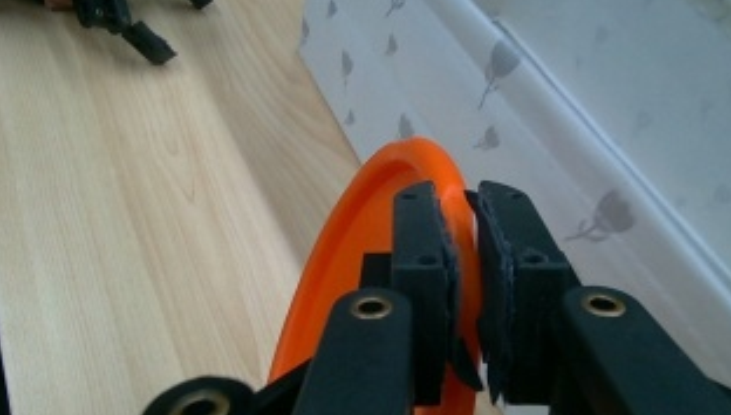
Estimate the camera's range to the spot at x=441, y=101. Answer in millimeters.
301 millimeters
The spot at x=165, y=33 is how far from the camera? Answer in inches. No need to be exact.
20 inches
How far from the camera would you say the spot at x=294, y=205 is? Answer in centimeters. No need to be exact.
41 centimeters
